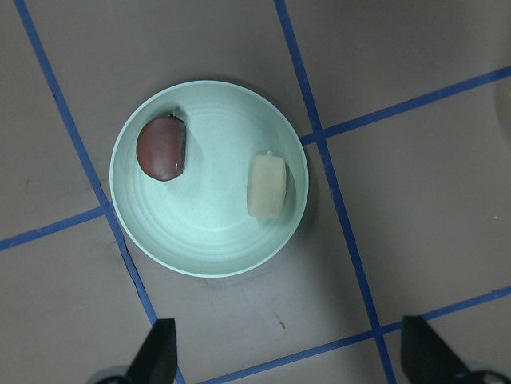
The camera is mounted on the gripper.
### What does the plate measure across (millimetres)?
199 millimetres

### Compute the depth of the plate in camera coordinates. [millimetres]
402 millimetres

